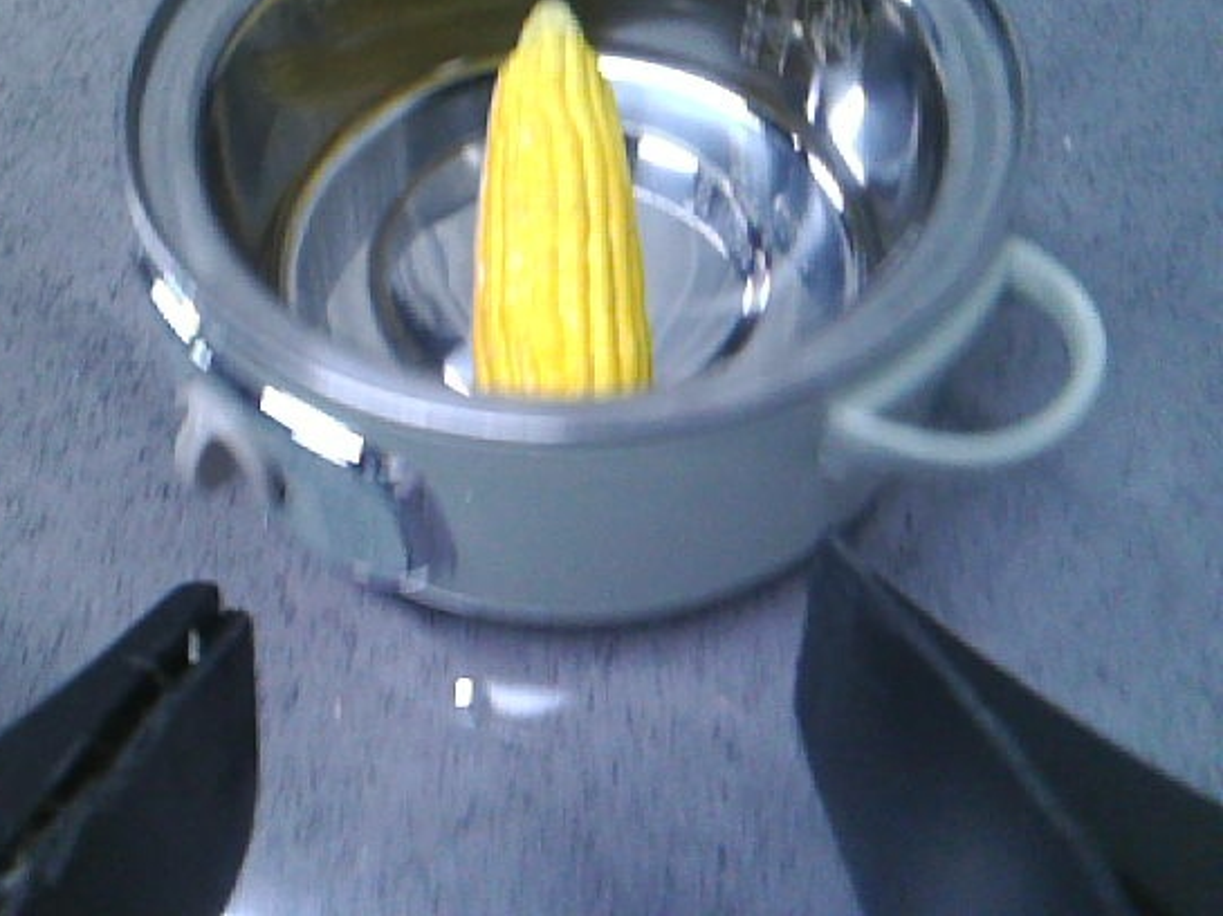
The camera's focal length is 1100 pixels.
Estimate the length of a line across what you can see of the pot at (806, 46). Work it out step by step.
True size ≈ 20.5 cm
Edges: (144, 247), (1005, 212)
Size in the image = √((1005 − 144)² + (247 − 212)²) = 862 px
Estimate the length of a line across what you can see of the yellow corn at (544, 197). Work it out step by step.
True size ≈ 4.5 cm
Edges: (481, 197), (631, 197)
Size in the image = 631 − 481 = 150 px
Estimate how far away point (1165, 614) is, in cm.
34.1
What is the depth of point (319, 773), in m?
0.328
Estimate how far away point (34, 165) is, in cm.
46.8
